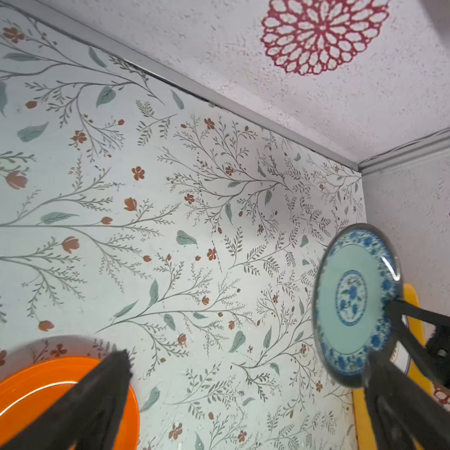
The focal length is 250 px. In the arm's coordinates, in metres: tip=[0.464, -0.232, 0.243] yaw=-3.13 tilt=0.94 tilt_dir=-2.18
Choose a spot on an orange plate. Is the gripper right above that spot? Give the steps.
Orange plate: pixel (13, 403)
Spot straight below the gripper: (102, 316)
Gap right in the image ~ -0.062 m
Gap up in the image ~ -0.060 m
Image right, in the arm's axes = (cos(yaw), sin(yaw)) = (cos(-3.13), sin(-3.13)) = (-1.000, -0.012)
Image up, in the arm's axes = (-sin(yaw), cos(yaw)) = (0.012, -1.000)
Move = gap right * image right + gap up * image up = -0.062 * (-1.000, -0.012) + (-0.060) * (0.012, -1.000) = (0.061, 0.061) m
Goal = tip + move = (0.464, -0.232) + (0.061, 0.061) = (0.525, -0.171) m
Distance to move = sqrt(0.061**2 + 0.061**2) = 0.086 m
Lined up (within 0.02 m)? 0.086 >= 0.02, so no
